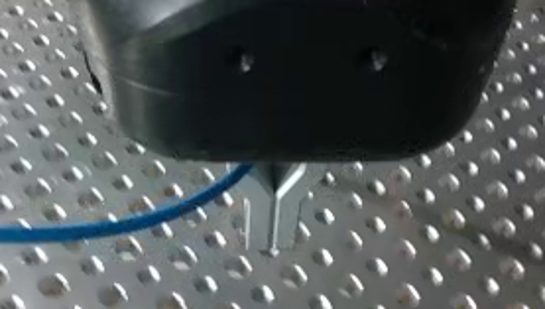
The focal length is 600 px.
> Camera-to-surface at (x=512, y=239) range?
23.7 cm
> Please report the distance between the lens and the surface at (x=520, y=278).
22.4 cm
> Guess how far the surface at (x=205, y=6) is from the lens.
7.3 cm
